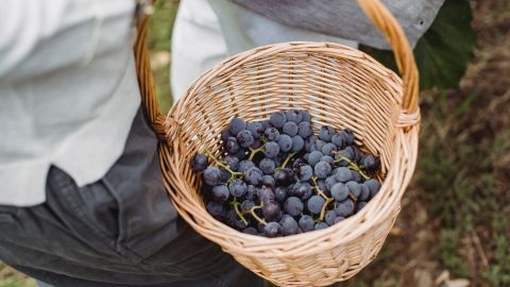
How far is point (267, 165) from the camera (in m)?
1.043
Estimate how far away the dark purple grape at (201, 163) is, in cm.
103.2
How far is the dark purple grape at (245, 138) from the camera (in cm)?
106.2
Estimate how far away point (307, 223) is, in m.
0.947
